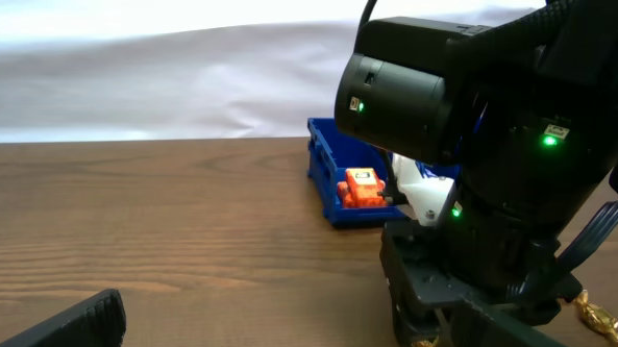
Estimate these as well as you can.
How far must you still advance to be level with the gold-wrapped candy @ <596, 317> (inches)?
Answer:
6.1
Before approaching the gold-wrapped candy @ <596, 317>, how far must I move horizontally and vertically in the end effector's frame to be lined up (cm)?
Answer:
26.3 to the right, then 15.4 down
